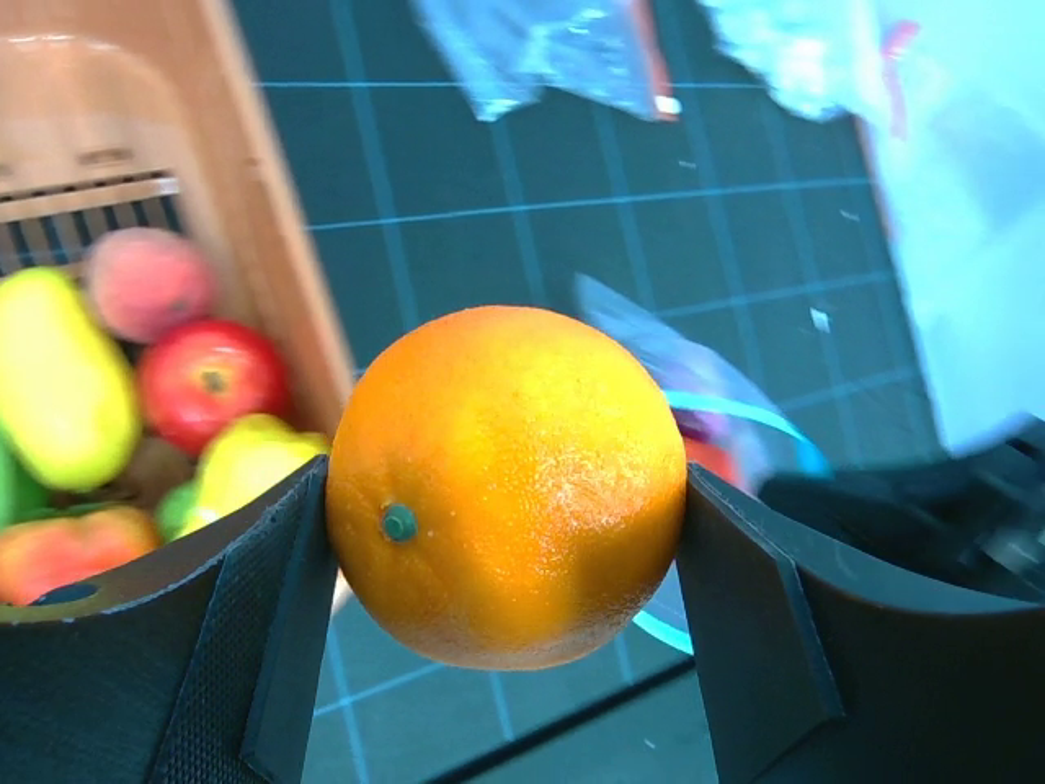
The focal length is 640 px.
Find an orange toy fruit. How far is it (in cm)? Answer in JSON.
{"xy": [506, 485], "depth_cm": 10.8}
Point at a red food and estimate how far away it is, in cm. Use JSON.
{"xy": [213, 371], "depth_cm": 33.7}
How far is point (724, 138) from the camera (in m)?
0.629
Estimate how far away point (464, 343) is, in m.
0.118
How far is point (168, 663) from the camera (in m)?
0.069
